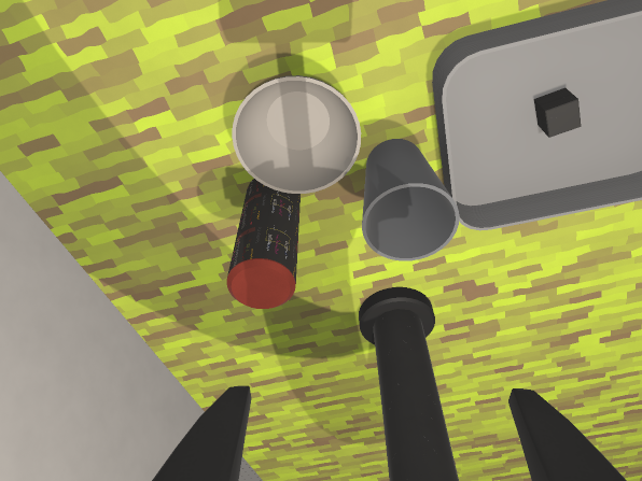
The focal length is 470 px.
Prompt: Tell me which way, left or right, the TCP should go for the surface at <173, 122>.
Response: Left, no doubt.

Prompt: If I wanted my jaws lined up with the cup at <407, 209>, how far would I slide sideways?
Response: 5.5 centimeters right, more or less.

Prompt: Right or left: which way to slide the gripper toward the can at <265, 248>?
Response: left

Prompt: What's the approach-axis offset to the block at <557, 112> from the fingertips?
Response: Around 30.2 centimeters to go.

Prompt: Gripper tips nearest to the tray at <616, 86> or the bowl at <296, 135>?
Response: I'd say the bowl.

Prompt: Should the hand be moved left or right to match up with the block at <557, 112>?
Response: Should be right.

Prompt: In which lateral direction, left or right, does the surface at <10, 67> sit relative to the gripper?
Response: For the surface at <10, 67>, it's left.

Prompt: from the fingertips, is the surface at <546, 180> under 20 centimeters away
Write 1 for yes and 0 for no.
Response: 0

